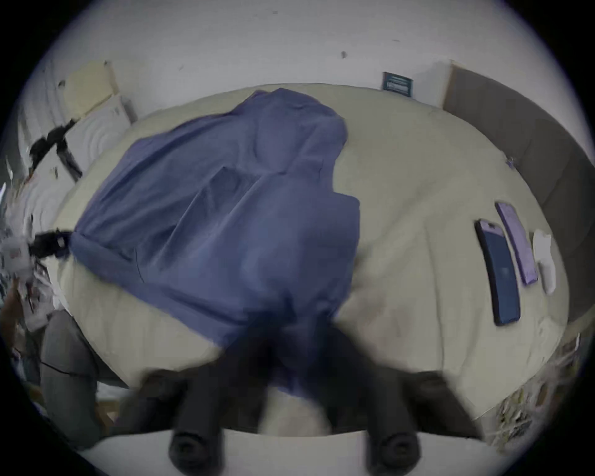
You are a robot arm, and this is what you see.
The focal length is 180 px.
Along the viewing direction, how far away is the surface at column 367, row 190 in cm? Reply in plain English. From where the picture was taken, the surface at column 367, row 190 is about 18.1 cm away.
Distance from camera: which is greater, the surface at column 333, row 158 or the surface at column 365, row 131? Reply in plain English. Measured from the camera, the farther of the surface at column 333, row 158 and the surface at column 365, row 131 is the surface at column 365, row 131.
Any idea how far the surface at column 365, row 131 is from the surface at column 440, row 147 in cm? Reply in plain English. The straight-line distance between the surface at column 365, row 131 and the surface at column 440, row 147 is 16.4 cm.
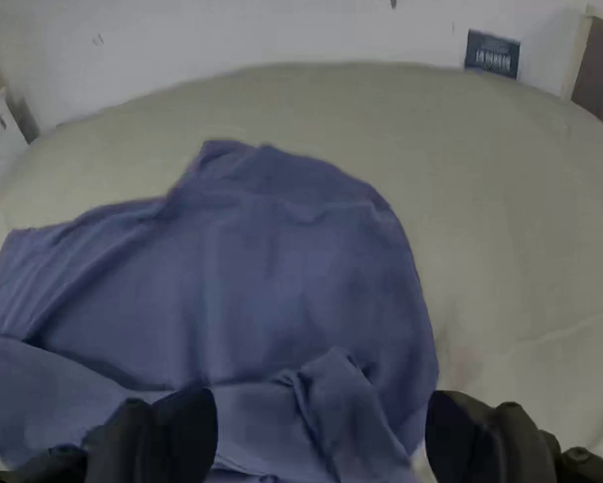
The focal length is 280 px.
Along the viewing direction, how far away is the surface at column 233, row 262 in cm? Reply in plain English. From where the picture was taken, the surface at column 233, row 262 is about 23.8 cm away.
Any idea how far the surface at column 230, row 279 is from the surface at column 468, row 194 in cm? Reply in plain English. The straight-line distance between the surface at column 230, row 279 and the surface at column 468, row 194 is 24.7 cm.
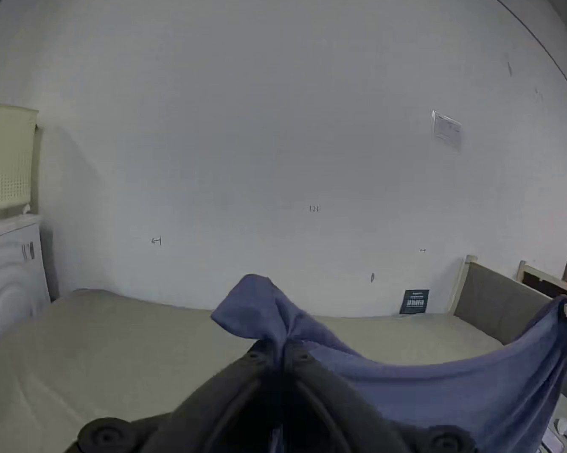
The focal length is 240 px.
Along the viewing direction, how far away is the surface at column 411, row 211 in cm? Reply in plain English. From where the picture was taken, the surface at column 411, row 211 is about 104.4 cm away.
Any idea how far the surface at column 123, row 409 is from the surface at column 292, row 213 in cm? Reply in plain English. The straight-line distance between the surface at column 123, row 409 and the surface at column 292, row 213 is 86.9 cm.
